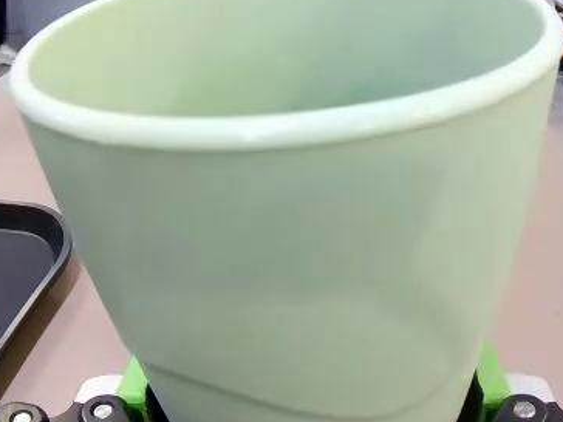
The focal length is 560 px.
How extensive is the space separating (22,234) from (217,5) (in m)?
0.269

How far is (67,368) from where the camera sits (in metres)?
0.237

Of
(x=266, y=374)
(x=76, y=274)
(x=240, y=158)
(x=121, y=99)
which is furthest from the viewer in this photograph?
(x=76, y=274)

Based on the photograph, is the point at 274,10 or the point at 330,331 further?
the point at 274,10

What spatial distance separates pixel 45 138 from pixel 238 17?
6.4 centimetres

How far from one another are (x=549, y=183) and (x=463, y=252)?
0.320 meters

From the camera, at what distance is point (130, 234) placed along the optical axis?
0.207 ft

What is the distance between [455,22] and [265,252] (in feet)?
0.211

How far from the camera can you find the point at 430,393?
0.285 feet

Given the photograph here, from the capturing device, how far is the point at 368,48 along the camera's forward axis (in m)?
0.113

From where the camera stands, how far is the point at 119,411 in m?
0.102

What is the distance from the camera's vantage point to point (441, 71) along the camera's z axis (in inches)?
4.06

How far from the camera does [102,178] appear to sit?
0.059 metres

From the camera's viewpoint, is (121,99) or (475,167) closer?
(475,167)

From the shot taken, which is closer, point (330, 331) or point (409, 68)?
point (330, 331)

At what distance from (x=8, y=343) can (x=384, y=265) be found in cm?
22.9

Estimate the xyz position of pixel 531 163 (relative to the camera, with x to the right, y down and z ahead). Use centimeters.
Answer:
(3.3, -0.6, 6.8)

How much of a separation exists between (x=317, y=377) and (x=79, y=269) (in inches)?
9.86

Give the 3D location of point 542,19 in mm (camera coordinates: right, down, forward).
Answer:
(37, -27, 71)

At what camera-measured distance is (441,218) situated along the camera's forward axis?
0.062 metres

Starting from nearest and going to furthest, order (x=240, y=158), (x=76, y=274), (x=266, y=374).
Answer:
(x=240, y=158) → (x=266, y=374) → (x=76, y=274)

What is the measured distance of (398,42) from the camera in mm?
109

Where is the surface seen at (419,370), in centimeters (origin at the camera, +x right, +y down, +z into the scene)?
(2.1, 2.4, 8.0)
